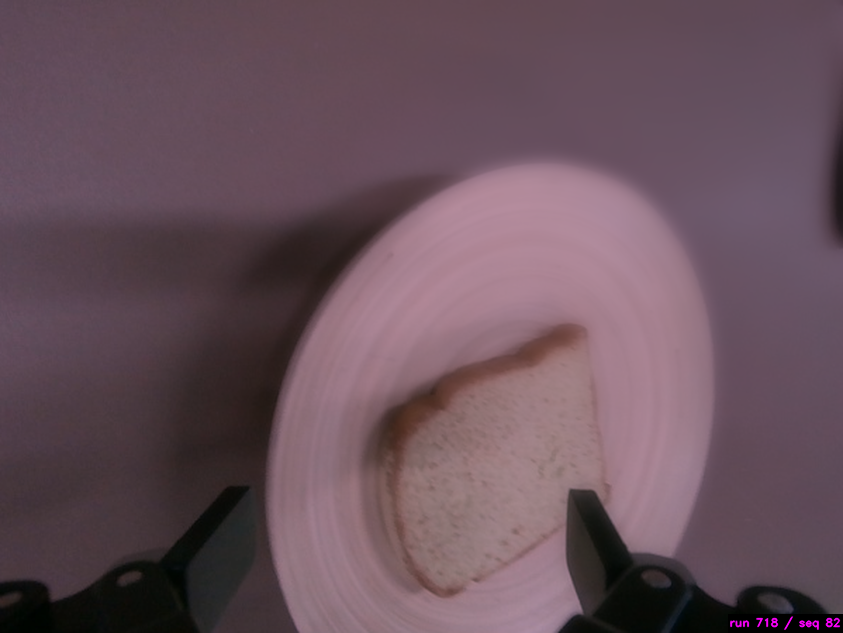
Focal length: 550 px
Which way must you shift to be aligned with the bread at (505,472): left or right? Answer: right
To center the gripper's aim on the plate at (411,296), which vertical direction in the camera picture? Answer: up
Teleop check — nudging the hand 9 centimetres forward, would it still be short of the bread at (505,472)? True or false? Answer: true
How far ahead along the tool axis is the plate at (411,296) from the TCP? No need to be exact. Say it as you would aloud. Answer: ten centimetres
